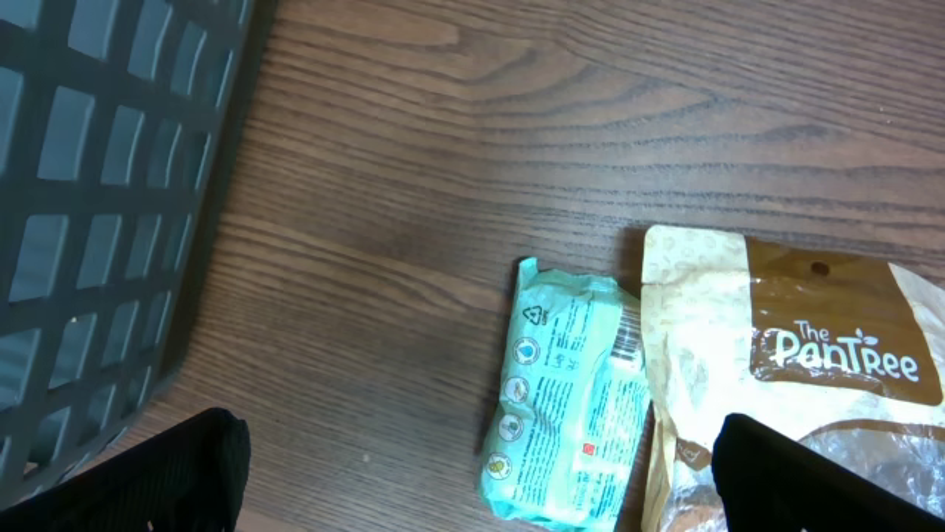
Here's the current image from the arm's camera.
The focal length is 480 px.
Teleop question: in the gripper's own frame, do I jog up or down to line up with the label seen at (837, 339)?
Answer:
down
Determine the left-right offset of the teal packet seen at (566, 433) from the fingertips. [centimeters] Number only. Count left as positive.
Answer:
-4.4
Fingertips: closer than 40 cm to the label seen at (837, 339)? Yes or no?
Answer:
Yes
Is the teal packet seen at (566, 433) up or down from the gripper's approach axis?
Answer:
down
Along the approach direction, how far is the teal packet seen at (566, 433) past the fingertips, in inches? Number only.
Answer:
3.9
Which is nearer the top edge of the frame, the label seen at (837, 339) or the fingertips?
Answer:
The label seen at (837, 339)
